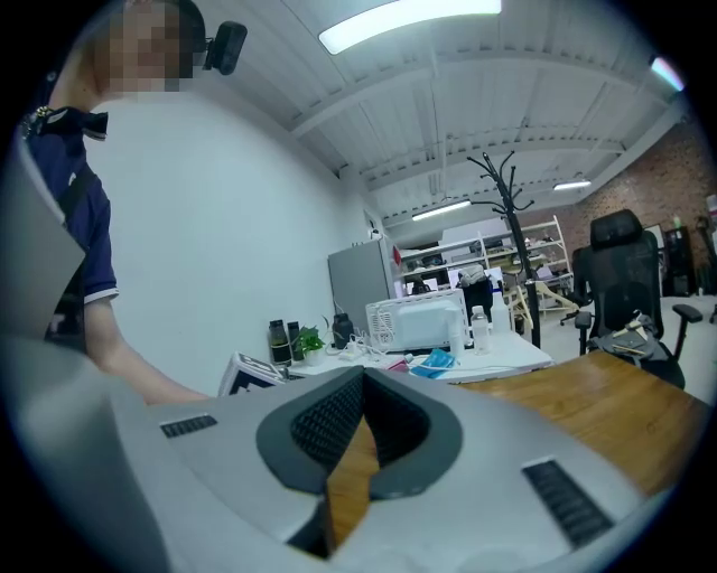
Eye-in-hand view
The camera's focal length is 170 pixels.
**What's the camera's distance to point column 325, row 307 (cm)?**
142.2 centimeters.

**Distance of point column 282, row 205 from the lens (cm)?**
119.2 centimeters.

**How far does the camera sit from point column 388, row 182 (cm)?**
245.3 centimeters.

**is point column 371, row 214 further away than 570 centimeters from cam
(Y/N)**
N.

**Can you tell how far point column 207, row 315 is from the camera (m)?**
0.625 meters.

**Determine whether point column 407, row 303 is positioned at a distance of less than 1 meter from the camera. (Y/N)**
Y.

